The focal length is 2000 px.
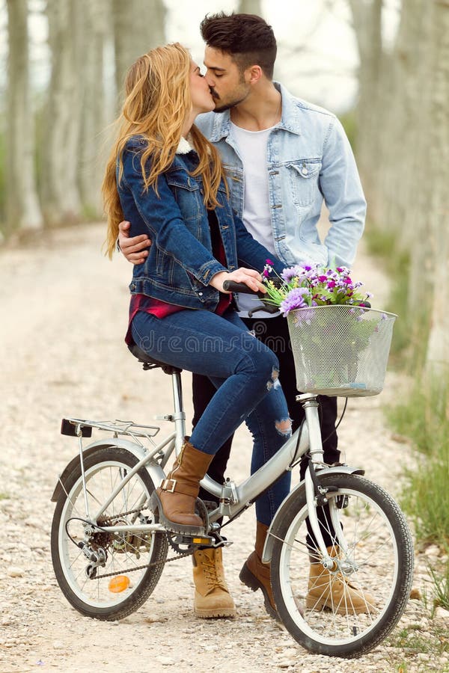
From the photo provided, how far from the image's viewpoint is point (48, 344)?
22.2 metres

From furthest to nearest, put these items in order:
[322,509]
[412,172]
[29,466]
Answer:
[412,172]
[29,466]
[322,509]

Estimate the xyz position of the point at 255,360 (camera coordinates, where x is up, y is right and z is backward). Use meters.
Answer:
(-0.08, 0.11, -7.00)

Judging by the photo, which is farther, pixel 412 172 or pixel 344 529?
pixel 412 172

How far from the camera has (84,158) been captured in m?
58.7

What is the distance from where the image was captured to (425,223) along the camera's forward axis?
826 inches

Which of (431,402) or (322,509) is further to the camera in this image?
(431,402)

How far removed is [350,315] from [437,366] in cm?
889

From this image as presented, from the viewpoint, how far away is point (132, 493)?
25.7 feet

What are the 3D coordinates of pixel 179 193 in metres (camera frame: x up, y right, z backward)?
(0.53, -0.17, -7.39)

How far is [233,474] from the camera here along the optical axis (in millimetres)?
13086

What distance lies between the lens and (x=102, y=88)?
6431 cm

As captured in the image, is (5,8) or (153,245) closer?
(153,245)

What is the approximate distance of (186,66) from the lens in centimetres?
742

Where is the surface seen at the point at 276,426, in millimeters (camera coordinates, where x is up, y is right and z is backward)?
(-346, 200, -7664)

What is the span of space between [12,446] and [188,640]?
6.43 m

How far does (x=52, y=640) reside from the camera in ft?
24.0

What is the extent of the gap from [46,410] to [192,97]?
9.03 m

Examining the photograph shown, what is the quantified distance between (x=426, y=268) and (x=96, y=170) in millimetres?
37813

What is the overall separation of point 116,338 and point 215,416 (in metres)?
16.2

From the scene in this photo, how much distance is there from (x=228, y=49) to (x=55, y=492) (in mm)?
1995

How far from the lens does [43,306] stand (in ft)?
89.0

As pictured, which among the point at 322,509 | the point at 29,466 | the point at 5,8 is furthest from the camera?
the point at 5,8
